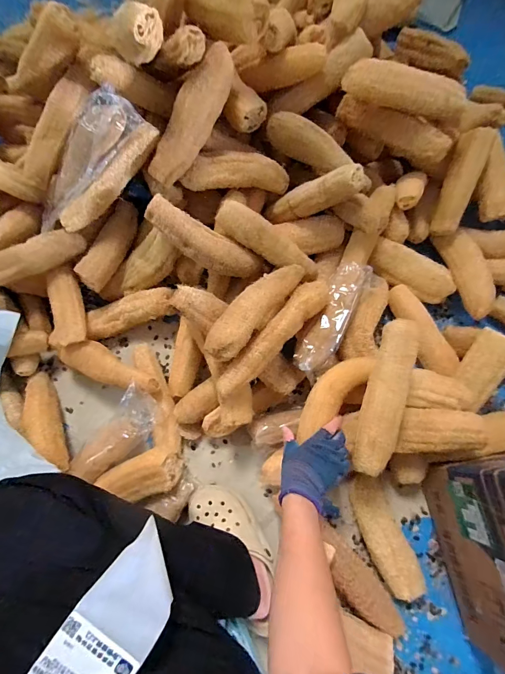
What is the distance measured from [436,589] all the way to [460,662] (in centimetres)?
11.5

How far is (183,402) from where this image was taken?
681mm

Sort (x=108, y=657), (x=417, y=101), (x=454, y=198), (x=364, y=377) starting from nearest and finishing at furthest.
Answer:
(x=108, y=657) → (x=364, y=377) → (x=417, y=101) → (x=454, y=198)

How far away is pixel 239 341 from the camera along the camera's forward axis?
21.80 inches

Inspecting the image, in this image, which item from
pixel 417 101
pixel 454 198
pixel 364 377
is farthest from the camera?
pixel 454 198

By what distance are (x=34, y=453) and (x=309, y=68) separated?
889 mm

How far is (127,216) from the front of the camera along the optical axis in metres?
0.744

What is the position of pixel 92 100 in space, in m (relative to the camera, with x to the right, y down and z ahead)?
(-0.280, -0.415, 0.587)

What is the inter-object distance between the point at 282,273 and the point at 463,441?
1.407ft

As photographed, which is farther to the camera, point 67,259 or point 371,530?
point 67,259

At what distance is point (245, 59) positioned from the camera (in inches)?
28.45

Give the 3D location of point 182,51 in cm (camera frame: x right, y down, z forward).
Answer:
(-12.0, -48.7, 57.2)

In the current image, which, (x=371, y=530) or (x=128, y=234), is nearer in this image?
(x=371, y=530)

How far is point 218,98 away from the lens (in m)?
0.618

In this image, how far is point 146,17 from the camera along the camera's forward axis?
19.77 inches

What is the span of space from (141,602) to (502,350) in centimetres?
68.6

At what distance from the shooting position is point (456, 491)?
0.562m

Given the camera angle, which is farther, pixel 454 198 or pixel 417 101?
pixel 454 198

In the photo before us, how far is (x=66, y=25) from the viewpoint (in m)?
0.607

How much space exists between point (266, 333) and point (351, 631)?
52.1 centimetres

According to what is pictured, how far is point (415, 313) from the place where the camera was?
72.1 centimetres

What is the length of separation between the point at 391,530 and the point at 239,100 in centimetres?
87.0

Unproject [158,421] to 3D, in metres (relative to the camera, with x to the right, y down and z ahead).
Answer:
(-0.194, 0.174, 0.690)
